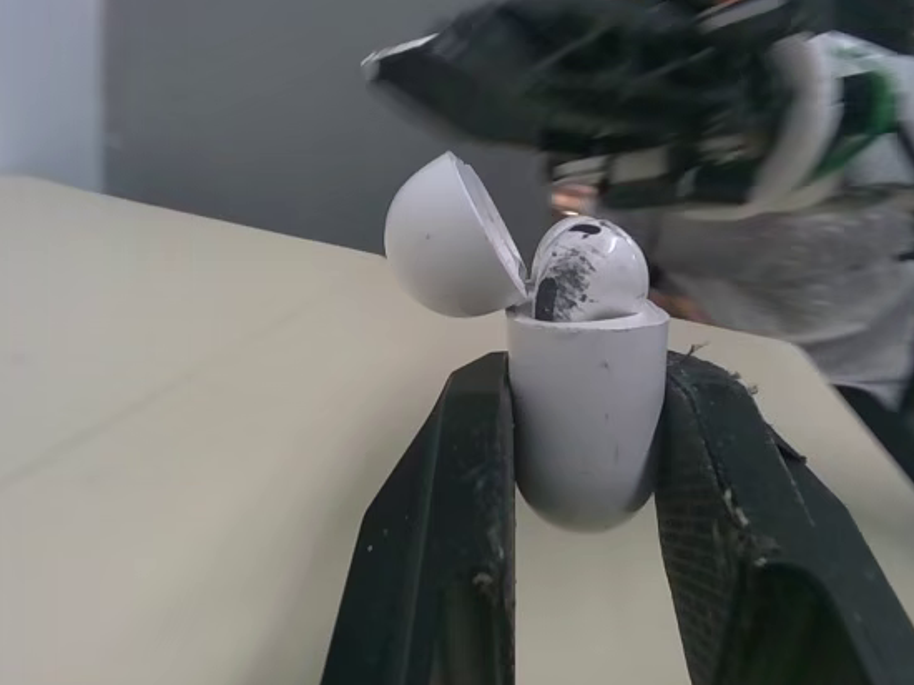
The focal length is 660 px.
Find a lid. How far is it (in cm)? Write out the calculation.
Position in the image: (454, 236)
Edge pixels: (412, 176), (484, 314)
Span in the image = √((484 - 412)² + (314 - 176)²) = 156 px
Actual span ≈ 1.9 cm
Distance from the camera = focal length × actual span / span in the image = 660 × 1.9 / 156 = 8.0 cm
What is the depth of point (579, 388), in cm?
7.6
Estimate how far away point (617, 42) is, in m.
0.128
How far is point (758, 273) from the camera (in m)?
0.908
